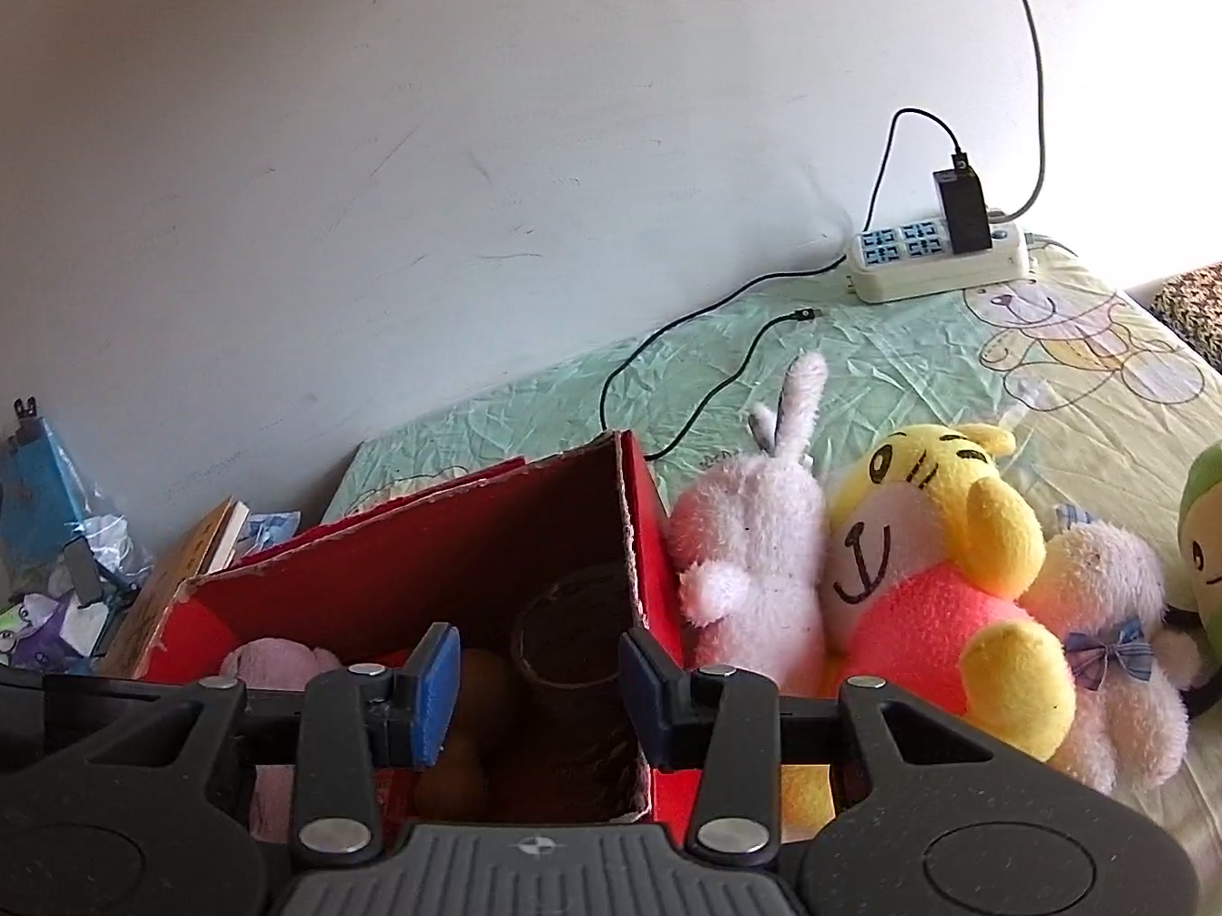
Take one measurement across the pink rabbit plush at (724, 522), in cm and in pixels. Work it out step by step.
True size ~ 6.6 cm
Opposite edges: (668, 522), (825, 523)
Size in the image = sqrt((825 - 668)**2 + (523 - 522)**2) = 157 px
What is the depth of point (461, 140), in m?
0.576
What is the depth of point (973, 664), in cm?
17.0
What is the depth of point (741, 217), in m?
0.601
